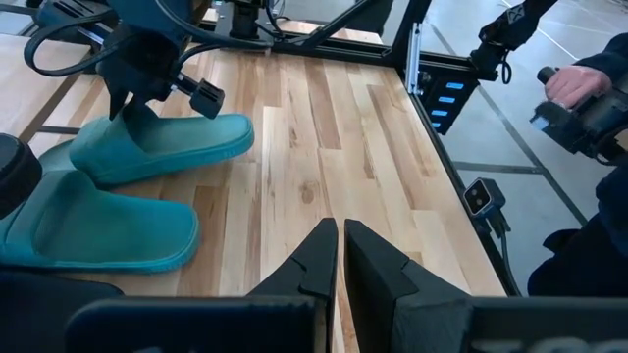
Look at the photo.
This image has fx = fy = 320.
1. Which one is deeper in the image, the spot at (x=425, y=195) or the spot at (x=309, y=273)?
spot at (x=425, y=195)
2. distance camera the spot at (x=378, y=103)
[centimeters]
67.0
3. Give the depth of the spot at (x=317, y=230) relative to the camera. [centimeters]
9.2
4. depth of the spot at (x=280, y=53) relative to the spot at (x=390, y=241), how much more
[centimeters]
28.8
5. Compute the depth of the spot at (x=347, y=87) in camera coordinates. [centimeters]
68.9
